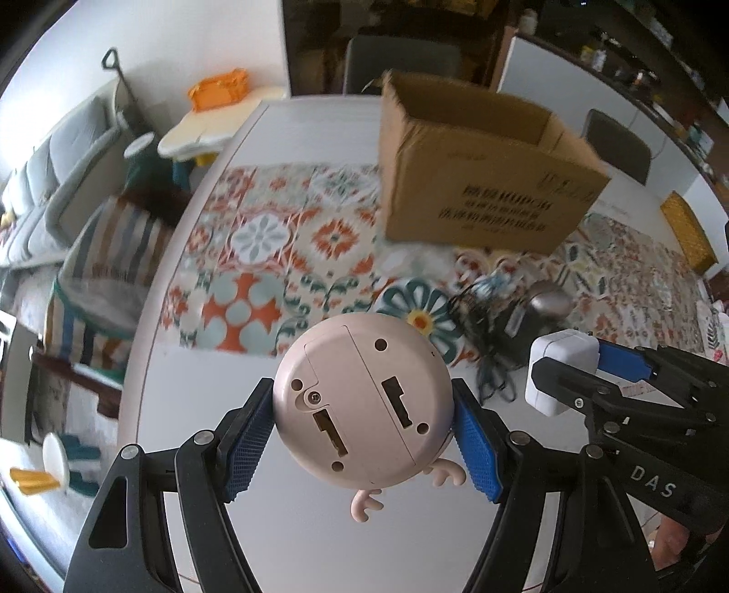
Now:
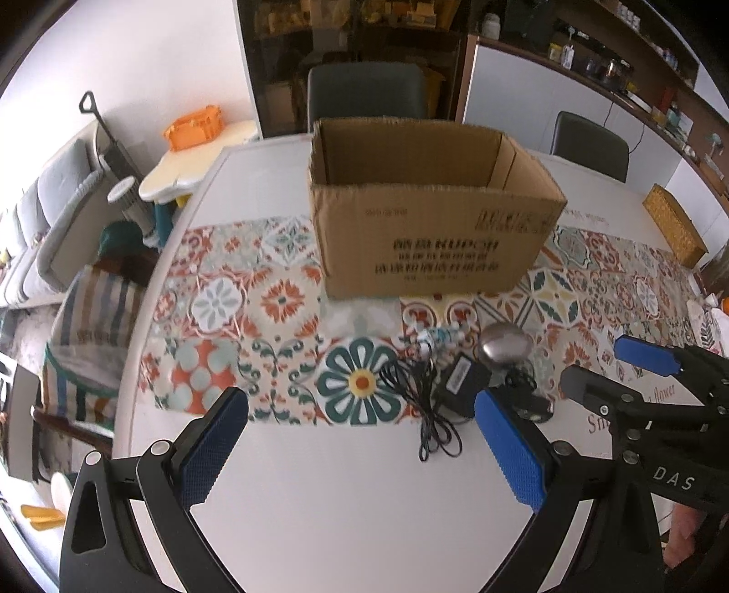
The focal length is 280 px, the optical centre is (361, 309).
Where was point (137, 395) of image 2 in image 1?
[158, 333]
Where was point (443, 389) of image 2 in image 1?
[500, 332]
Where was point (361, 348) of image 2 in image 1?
[418, 289]
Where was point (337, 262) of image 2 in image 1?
[407, 198]
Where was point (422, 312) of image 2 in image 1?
[474, 263]
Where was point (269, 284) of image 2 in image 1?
[321, 222]
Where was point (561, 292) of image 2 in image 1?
[591, 266]
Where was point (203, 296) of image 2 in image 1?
[245, 230]
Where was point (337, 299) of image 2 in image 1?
[393, 240]
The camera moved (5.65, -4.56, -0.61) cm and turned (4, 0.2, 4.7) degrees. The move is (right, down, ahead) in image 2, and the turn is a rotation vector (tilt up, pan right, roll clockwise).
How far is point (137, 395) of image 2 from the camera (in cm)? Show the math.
Same point in image 1: (158, 333)
Lens distortion: too large to triangulate
Estimated depth ≈ 25.6 cm
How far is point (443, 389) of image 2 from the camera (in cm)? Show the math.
Same point in image 1: (500, 332)
Lens distortion: too large to triangulate
Estimated depth ≈ 23.5 cm
